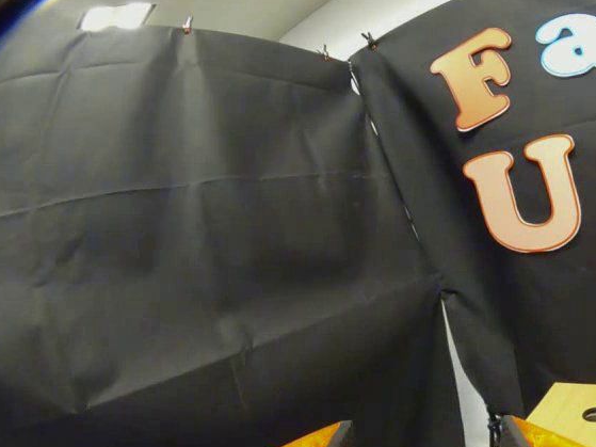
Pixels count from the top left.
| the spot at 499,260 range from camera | 85.1 centimeters. |
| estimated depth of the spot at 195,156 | 73.4 centimeters. |
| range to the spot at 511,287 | 82.1 centimeters. |
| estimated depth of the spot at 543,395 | 74.3 centimeters. |
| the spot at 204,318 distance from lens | 62.6 centimeters. |
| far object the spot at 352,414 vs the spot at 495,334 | The spot at 495,334. |
